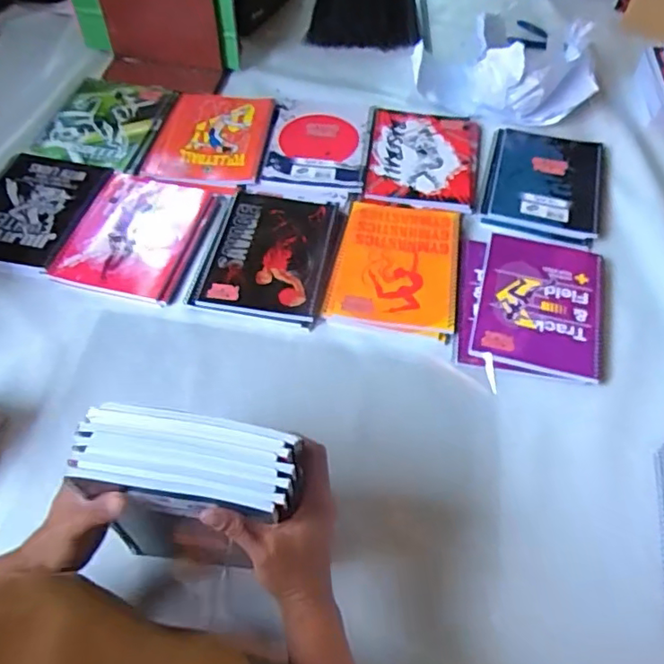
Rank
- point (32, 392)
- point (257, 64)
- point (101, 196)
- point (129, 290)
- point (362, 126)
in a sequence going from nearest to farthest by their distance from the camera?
point (32, 392)
point (129, 290)
point (101, 196)
point (362, 126)
point (257, 64)

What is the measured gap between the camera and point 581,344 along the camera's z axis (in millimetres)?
672

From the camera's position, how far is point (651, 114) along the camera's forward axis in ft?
2.905

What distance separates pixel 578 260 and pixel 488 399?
9.71 inches

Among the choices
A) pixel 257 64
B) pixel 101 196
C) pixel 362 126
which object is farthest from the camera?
pixel 257 64

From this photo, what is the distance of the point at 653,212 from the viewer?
0.882m

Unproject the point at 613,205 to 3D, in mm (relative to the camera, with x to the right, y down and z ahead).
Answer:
(413, -187, 837)

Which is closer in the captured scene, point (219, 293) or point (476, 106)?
point (219, 293)

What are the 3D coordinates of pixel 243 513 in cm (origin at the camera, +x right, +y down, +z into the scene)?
(-6.2, 12.7, 40.0)

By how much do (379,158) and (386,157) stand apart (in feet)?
0.046

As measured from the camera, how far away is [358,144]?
856mm

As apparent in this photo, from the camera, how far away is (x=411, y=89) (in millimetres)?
929

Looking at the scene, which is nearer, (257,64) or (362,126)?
(362,126)

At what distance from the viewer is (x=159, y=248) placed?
855 mm

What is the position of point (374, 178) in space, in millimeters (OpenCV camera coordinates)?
(61, -221, 818)

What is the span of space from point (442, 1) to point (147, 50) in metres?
0.573

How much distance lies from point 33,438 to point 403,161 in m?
0.603

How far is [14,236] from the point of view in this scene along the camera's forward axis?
74.8 centimetres

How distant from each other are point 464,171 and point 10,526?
71.5cm

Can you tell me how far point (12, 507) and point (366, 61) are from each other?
87.3 cm

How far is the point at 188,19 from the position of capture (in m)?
0.923

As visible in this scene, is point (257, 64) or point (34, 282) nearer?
point (34, 282)

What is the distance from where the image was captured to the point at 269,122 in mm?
889
